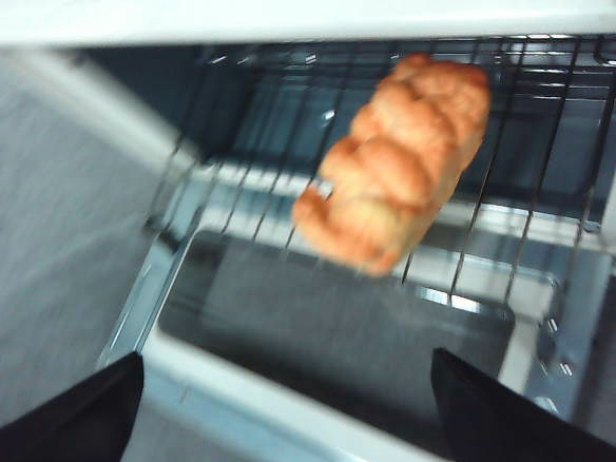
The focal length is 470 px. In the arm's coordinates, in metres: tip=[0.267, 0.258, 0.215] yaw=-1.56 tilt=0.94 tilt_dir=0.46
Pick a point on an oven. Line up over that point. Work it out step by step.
Oven: at (293, 358)
Going straight down, the gripper lands at: (451, 429)
Error right in the picture ~ -0.096 m
Error up in the picture ~ 0.048 m
Picture right, in the arm's axes = (cos(yaw), sin(yaw)) = (cos(-1.56), sin(-1.56)) = (0.011, -1.000)
Picture up, in the arm's axes = (-sin(yaw), cos(yaw)) = (1.000, 0.011)
Move = error right * picture right + error up * picture up = -0.096 * (0.011, -1.000) + 0.048 * (1.000, 0.011) = (0.047, 0.097) m
Goal = tip + move = (0.267, 0.258) + (0.047, 0.097) = (0.314, 0.355) m
Length of the move = sqrt(0.047**2 + 0.097**2) = 0.108 m
Lined up already (within 0.02 m)? 0.108 >= 0.02, so no
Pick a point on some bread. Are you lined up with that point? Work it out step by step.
Bread: at (408, 147)
Going straight down, the gripper lands at: (451, 429)
Error right in the picture ~ 0.023 m, after correcting for the viewing angle (in raw pixels, the point is left of the landing spot)
Error up in the picture ~ 0.104 m
Picture right, in the arm's axes = (cos(yaw), sin(yaw)) = (cos(-1.56), sin(-1.56)) = (0.011, -1.000)
Picture up, in the arm's axes = (-sin(yaw), cos(yaw)) = (1.000, 0.011)
Move = error right * picture right + error up * picture up = 0.023 * (0.011, -1.000) + 0.104 * (1.000, 0.011) = (0.104, -0.022) m
Goal = tip + move = (0.267, 0.258) + (0.104, -0.022) = (0.371, 0.236) m
Length of the move = sqrt(0.104**2 + (-0.022)**2) = 0.106 m
Lined up (within 0.02 m)? 0.106 >= 0.02, so no
